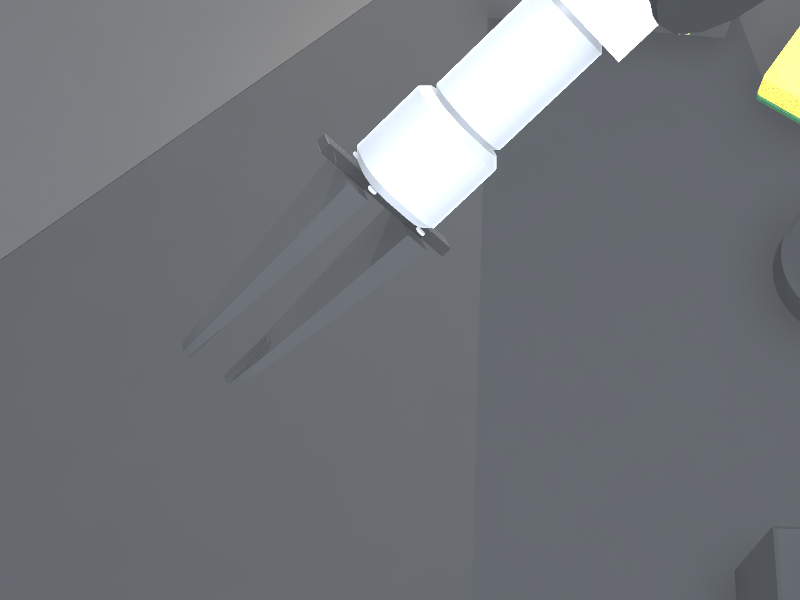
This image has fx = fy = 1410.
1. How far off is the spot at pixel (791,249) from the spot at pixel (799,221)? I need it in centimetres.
Around 2.4 cm, point to point.
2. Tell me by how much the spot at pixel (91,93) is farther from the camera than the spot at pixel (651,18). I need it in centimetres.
Looks like 120.2 cm.
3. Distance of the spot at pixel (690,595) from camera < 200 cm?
yes
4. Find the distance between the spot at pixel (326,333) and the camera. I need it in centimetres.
I'd say 103.9 cm.
